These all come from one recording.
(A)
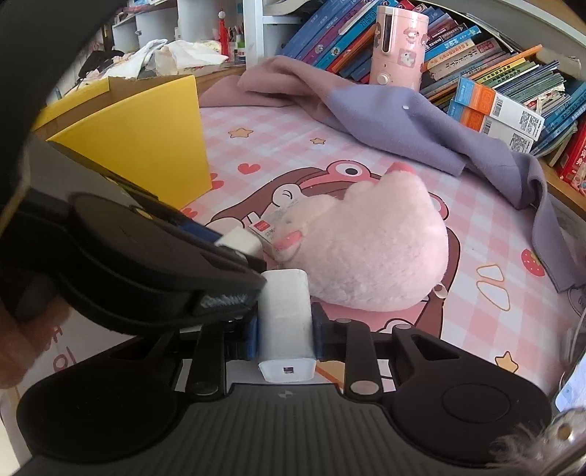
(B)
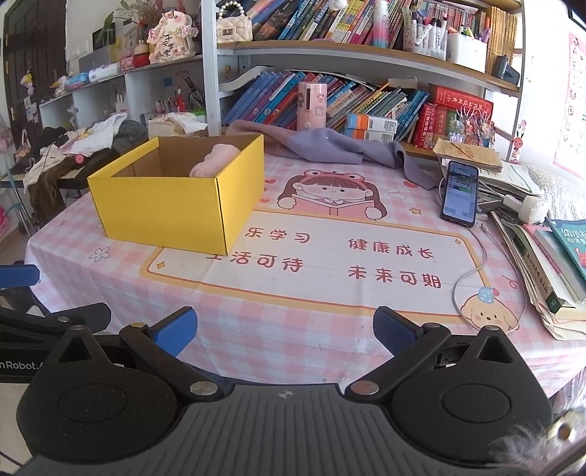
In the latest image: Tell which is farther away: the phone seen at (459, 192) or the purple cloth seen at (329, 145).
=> The purple cloth.
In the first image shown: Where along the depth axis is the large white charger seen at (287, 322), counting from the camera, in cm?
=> About 11.1 centimetres.
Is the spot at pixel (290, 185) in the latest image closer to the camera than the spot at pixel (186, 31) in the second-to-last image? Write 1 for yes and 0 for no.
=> 1
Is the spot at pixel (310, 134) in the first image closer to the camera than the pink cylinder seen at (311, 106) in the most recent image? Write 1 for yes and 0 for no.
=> 1
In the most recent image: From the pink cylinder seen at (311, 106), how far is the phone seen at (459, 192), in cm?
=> About 45.1 centimetres.
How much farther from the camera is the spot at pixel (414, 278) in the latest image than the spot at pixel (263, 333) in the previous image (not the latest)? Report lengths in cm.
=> 23.9 centimetres.
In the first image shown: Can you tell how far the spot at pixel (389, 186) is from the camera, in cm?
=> About 14.6 centimetres.
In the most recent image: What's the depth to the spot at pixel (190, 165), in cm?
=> About 53.8 centimetres.
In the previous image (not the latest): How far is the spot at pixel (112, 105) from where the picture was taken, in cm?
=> About 14.6 centimetres.
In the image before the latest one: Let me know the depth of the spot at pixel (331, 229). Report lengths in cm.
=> About 14.8 centimetres.
